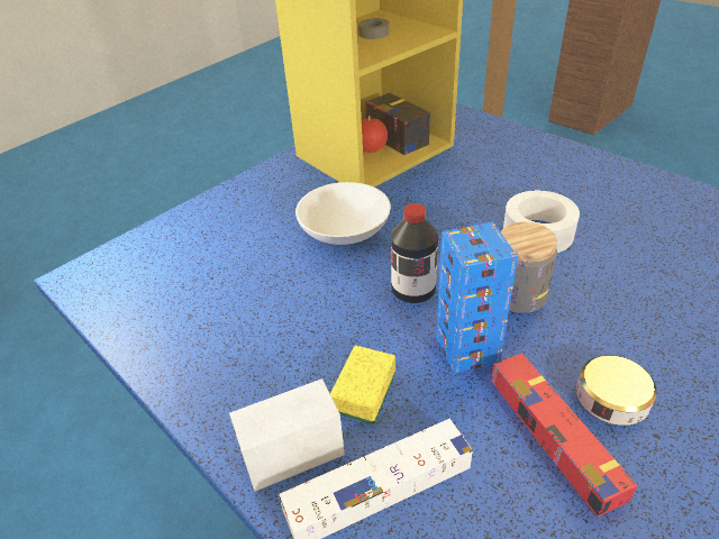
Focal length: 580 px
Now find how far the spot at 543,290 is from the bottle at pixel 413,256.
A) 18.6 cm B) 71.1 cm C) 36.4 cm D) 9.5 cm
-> A)
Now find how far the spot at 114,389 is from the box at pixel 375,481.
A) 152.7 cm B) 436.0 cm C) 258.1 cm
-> A)
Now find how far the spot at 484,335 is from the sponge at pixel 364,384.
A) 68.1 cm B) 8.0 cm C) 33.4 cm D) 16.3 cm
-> D)
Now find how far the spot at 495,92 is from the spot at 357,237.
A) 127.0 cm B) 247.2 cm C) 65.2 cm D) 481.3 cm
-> A)
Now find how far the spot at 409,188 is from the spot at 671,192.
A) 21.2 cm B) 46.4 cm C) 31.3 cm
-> B)
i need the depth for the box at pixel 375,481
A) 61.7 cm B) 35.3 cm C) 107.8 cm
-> A)
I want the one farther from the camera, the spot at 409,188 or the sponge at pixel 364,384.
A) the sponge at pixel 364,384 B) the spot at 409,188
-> B)
